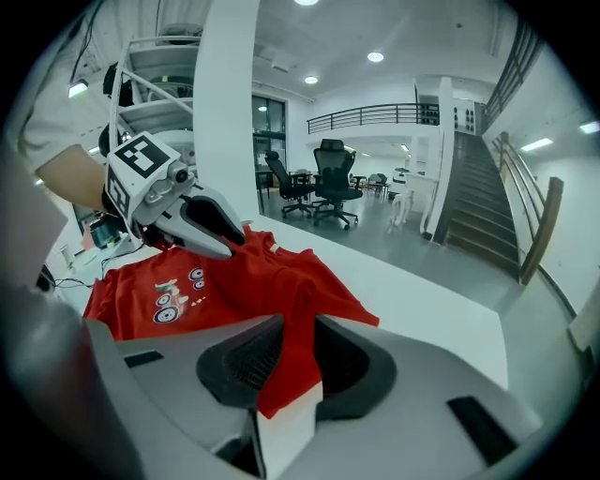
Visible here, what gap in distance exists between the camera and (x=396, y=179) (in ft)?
12.228

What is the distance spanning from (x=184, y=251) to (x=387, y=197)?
504.8 cm

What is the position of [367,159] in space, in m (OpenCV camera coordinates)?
(2.465, -3.139, 4.447)

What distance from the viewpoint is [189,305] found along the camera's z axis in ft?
0.556

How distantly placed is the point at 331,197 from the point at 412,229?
1.339m

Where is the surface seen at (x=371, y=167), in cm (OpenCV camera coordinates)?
(257.7, -279.8, 438.1)

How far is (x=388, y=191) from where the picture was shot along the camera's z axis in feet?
12.930

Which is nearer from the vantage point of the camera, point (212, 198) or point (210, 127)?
point (212, 198)

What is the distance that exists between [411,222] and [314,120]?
597.8 centimetres

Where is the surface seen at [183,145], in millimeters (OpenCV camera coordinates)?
(-661, -565, 565)

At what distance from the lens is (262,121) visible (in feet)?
14.672

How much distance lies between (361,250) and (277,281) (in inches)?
52.24

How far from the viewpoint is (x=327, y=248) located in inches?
12.80

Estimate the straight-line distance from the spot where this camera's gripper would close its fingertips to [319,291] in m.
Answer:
0.079

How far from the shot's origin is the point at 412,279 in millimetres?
217

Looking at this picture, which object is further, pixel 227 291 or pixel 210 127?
pixel 210 127

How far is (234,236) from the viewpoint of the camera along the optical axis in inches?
7.34

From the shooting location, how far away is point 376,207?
9.164 feet

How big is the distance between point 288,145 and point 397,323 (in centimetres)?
666.8

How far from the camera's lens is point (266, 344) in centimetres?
7.9

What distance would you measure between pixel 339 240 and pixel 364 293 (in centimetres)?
138.0

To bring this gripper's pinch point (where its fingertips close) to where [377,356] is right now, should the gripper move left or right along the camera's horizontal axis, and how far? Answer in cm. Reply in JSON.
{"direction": "right", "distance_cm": 4.2}

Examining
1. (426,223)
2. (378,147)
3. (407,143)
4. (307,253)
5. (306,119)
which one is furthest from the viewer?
(306,119)

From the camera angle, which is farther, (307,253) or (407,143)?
(407,143)

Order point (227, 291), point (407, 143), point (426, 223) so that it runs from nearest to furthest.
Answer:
point (227, 291)
point (426, 223)
point (407, 143)

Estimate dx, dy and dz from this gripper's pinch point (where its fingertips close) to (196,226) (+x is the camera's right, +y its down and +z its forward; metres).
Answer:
(-0.117, -0.076, 0.041)

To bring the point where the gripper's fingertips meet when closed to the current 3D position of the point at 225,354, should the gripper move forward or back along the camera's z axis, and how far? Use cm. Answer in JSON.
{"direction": "back", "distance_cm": 5.7}
